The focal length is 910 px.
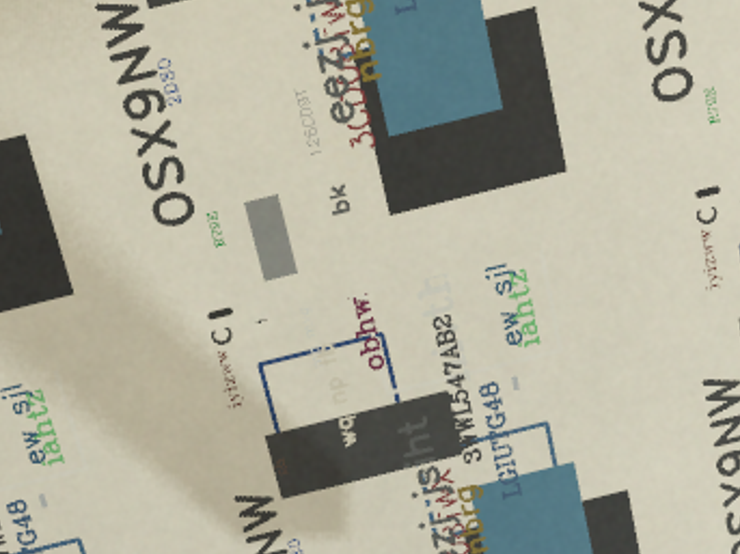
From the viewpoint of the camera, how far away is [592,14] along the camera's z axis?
0.141 m

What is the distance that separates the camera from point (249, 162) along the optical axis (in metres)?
0.140

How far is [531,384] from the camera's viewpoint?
0.148 meters

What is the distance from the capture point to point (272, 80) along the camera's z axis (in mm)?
139

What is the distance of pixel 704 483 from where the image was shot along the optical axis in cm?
15.3

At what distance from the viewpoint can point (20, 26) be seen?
134mm

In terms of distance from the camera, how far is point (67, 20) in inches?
5.31

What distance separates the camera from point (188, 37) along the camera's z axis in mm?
137
